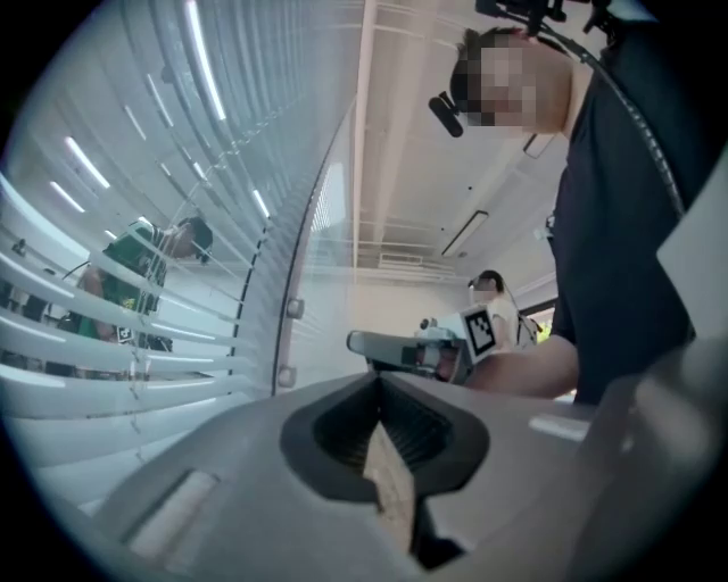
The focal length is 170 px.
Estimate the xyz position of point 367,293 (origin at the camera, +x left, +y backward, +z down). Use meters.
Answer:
(-0.025, -3.807, 0.077)

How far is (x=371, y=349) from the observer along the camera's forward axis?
0.172m

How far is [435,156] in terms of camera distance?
6.114ft

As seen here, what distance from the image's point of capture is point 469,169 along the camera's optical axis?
6.374 feet

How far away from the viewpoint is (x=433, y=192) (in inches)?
96.04

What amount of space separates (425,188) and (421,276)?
190.7 centimetres

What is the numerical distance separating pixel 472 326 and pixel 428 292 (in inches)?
154.76

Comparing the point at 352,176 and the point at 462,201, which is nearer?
the point at 352,176

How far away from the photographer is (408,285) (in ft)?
12.959

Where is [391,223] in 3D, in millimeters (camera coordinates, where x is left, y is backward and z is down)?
(-486, -3191, -1309)

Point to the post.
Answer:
[289, 306]

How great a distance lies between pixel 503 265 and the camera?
309.7 centimetres

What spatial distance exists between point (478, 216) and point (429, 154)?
106.9 cm

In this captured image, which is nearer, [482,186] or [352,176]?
[352,176]

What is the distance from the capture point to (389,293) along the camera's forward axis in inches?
151.14

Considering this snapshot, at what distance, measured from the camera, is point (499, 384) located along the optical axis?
0.192 metres

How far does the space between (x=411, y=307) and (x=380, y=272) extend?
40.91 inches

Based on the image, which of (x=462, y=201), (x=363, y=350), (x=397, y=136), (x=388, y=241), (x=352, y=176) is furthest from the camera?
(x=388, y=241)
